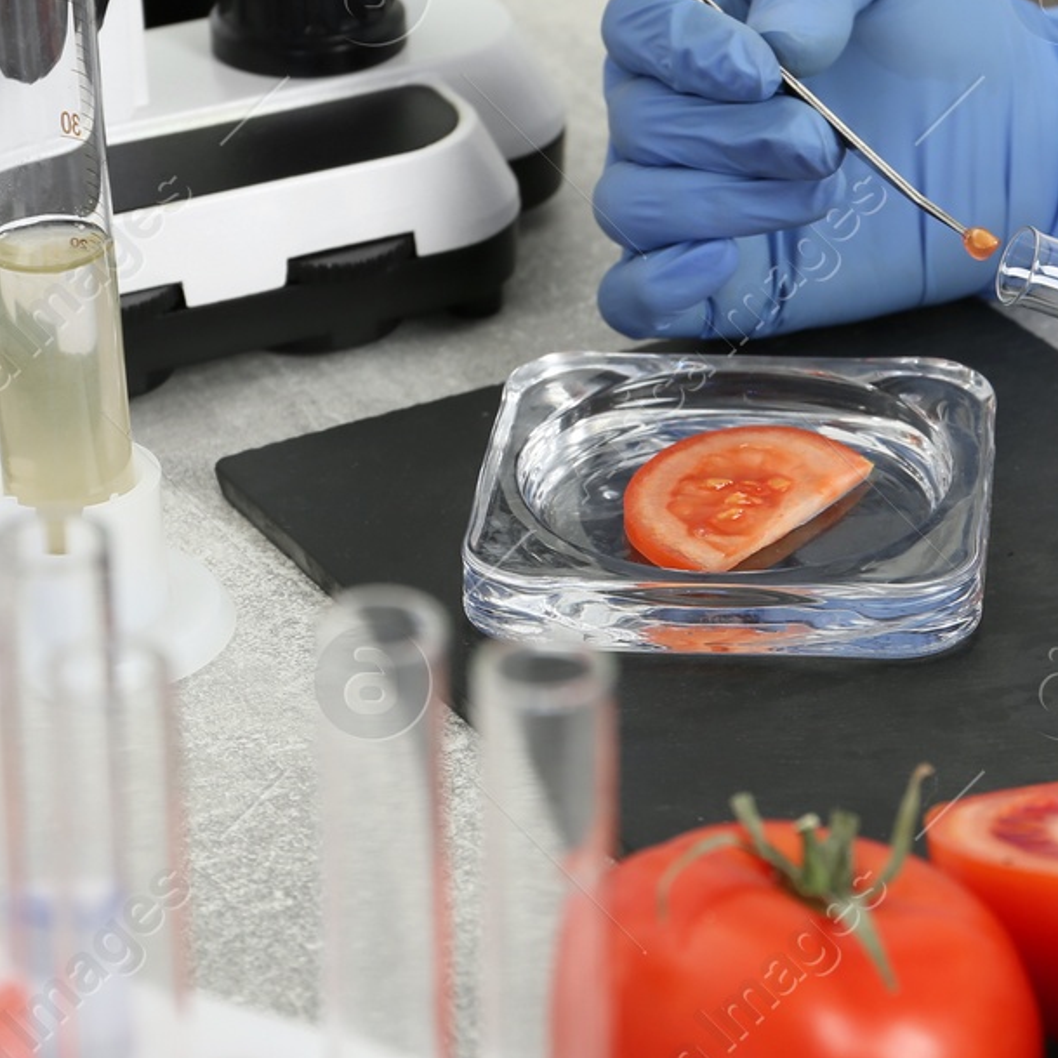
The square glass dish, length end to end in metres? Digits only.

0.102

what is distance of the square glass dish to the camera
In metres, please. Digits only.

0.744

